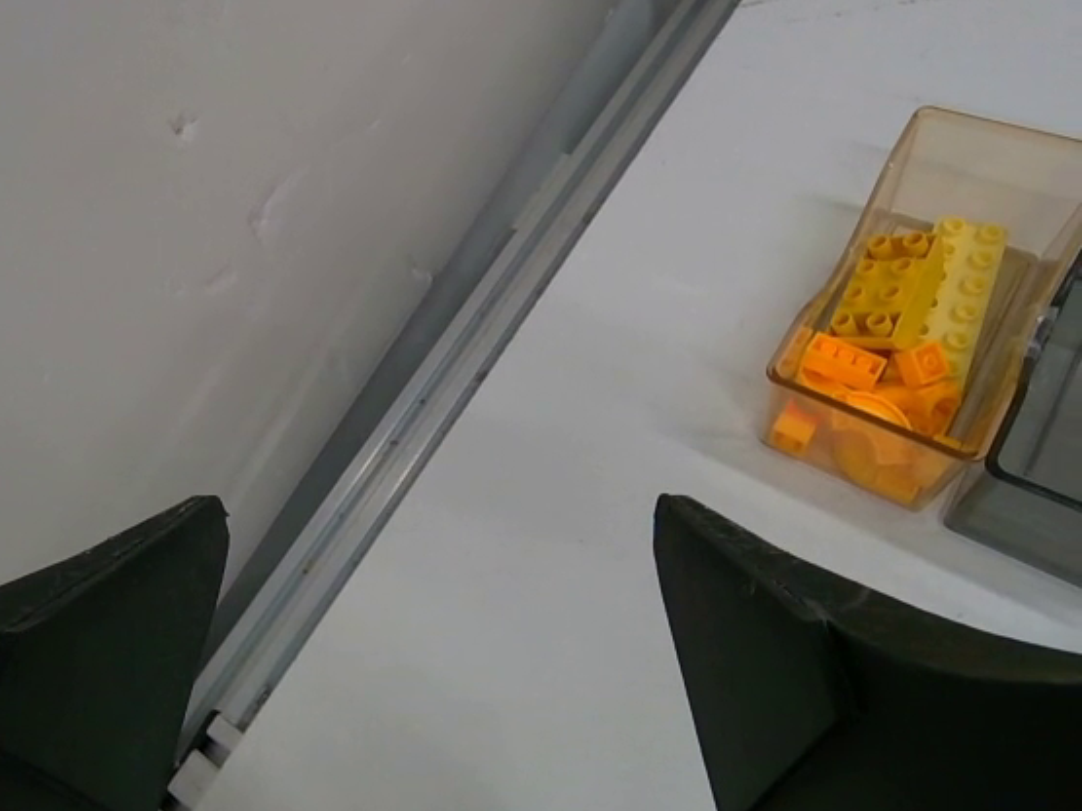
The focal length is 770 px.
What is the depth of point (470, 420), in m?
0.393
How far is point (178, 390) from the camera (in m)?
0.347
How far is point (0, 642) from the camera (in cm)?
7.9
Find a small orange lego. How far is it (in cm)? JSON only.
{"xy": [923, 363], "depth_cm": 33.0}
